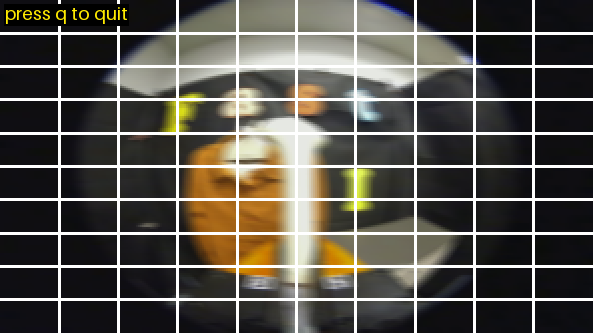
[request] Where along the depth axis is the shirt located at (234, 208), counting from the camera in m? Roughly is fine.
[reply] 0.41
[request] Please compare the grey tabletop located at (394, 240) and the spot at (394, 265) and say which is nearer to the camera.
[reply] spot at (394, 265)
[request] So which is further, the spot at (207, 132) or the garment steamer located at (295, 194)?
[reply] spot at (207, 132)
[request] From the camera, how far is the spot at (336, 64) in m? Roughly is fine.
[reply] 0.86
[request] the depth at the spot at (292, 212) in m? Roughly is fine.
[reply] 0.12
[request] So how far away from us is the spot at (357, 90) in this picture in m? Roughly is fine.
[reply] 0.87
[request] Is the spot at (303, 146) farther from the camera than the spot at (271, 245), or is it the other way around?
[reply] spot at (303, 146)
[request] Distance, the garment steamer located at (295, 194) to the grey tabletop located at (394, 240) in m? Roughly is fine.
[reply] 0.53
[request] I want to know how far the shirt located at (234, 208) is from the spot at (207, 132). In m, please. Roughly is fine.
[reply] 0.64
